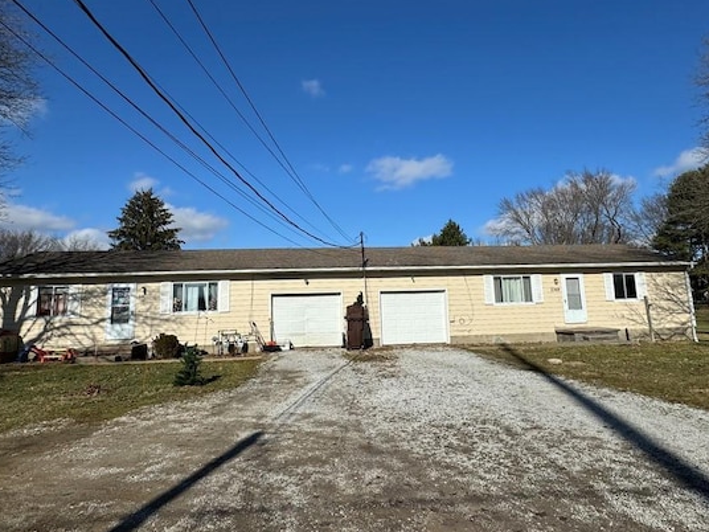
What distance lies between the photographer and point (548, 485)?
4.24 metres

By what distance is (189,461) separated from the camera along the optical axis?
16.8 ft

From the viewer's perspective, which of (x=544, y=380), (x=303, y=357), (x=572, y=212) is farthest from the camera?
(x=572, y=212)

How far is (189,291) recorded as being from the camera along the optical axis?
1585cm

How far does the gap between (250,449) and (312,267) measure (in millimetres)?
10748

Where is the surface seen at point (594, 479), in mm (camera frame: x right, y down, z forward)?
(2264, 2007, 4343)

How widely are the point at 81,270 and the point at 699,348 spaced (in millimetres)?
20174

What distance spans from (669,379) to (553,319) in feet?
24.0

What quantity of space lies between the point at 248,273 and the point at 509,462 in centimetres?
1246

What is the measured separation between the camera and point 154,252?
19302 millimetres

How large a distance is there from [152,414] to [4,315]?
37.4 ft

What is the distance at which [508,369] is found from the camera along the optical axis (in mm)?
10767

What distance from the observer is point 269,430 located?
6259 millimetres

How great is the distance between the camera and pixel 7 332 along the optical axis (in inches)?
576

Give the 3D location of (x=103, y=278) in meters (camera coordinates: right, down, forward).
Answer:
(-8.46, 0.41, 15.56)

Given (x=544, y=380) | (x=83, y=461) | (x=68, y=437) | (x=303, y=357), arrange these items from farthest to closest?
(x=303, y=357)
(x=544, y=380)
(x=68, y=437)
(x=83, y=461)

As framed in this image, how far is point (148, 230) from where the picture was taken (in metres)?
39.0

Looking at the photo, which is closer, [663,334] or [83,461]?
[83,461]

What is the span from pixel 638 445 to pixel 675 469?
0.73 metres

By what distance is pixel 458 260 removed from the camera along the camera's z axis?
17002 mm

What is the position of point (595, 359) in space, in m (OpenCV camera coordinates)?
(6.49, 2.49, 12.24)

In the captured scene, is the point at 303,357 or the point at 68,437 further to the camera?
the point at 303,357

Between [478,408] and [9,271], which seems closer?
[478,408]
